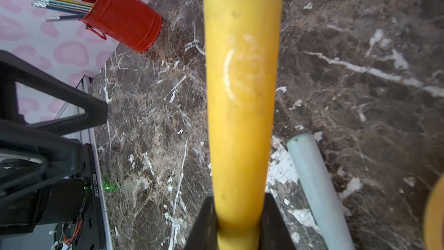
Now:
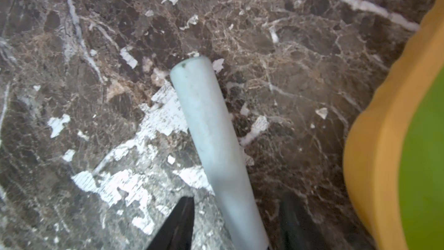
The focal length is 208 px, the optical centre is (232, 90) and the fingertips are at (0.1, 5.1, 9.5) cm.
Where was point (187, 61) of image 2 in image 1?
[299, 137]
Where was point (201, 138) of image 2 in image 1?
[310, 191]
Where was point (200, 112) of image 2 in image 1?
[309, 172]
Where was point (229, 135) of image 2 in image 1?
[330, 190]
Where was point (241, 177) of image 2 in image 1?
[340, 224]
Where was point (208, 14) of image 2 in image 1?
[309, 99]
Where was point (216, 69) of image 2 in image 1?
[316, 139]
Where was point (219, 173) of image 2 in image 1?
[324, 218]
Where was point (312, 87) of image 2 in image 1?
[399, 159]
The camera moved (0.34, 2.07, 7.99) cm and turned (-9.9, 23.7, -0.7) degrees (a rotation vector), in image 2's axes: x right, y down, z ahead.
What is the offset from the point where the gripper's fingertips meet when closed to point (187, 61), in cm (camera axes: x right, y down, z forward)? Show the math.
In image 1: (299, 137)
Lens distortion: small, but non-square pixels can throw off triangulation
Estimated depth ≈ 11.3 cm
Right of the camera ≈ -2.4 cm
Down from the camera ≈ -1.4 cm
Offset = (right, down, depth) − fingertips = (-2.4, -1.4, 11.3) − (0.1, 5.1, 9.5) = (-2.5, -6.5, 1.8) cm
Between the fingers? no
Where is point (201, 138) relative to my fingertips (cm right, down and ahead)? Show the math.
In image 1: (310, 191)
Lens distortion: small
Corrected for the turn = (310, 191) rotated by (9.9, -23.7, 0.7) degrees = (218, 145)
Shift in x = 218 − 201 = 17 px
Pixels from centre = 218 − 232 = -14 px
Depth = (focal length × move right − pixels from centre × move ahead) / shift = (208 × 0.34 − (-14) × 7.99) / 17 = (70.72 − (-111.86)) / 17 = 182.58 / 17 = 10.7 cm
Right of the camera = (x − centre x) × depth / focal length = (201 − 232) × 10.7 / 208 = -1.6 cm
Down from the camera = (y − centre y) × depth / focal length = (138 − 90) × 10.7 / 208 = 2.5 cm
Offset = (right, down, depth) − fingertips = (-1.6, 2.5, 10.7) − (0.1, 5.1, 9.5) = (-1.7, -2.6, 1.2) cm
Between the fingers? no
